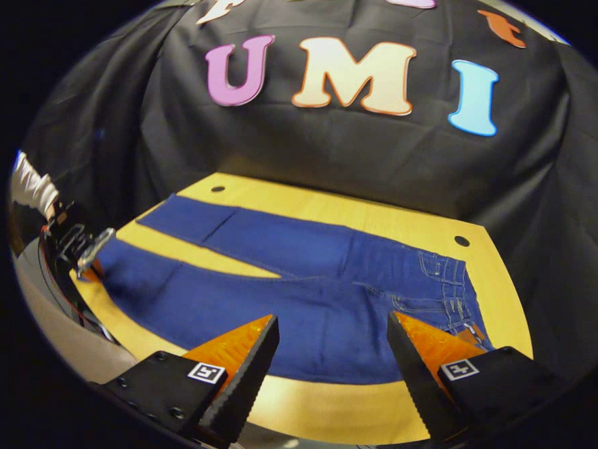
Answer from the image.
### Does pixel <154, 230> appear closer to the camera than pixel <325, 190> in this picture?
yes

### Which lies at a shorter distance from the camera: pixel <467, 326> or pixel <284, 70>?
pixel <467, 326>

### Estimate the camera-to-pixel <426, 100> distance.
0.419 m

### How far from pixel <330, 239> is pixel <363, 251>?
0.084 m

